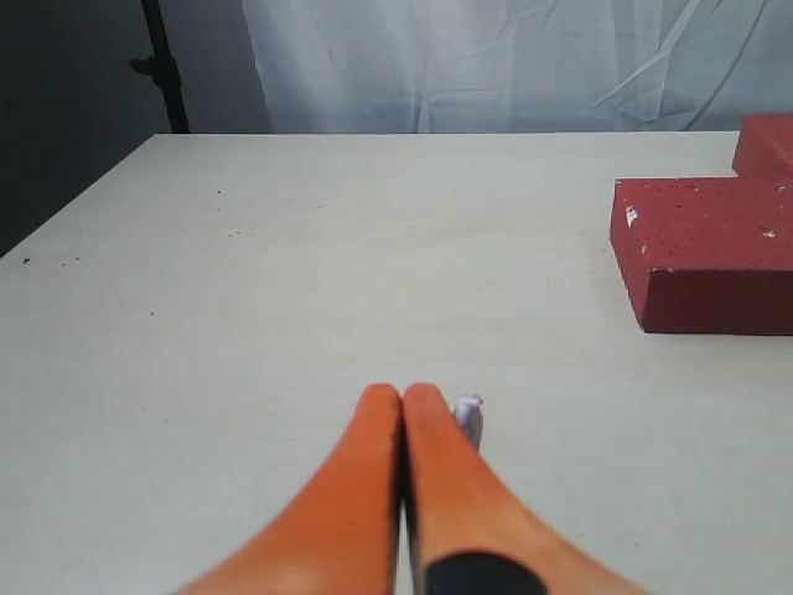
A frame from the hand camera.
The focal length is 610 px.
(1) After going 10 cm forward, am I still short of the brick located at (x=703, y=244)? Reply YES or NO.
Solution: YES
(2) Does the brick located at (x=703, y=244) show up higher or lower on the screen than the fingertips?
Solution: Higher
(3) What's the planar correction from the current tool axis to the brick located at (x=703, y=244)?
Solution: Right: 18.8 cm; down: 4.7 cm
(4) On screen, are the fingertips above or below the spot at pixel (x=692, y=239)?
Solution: Below
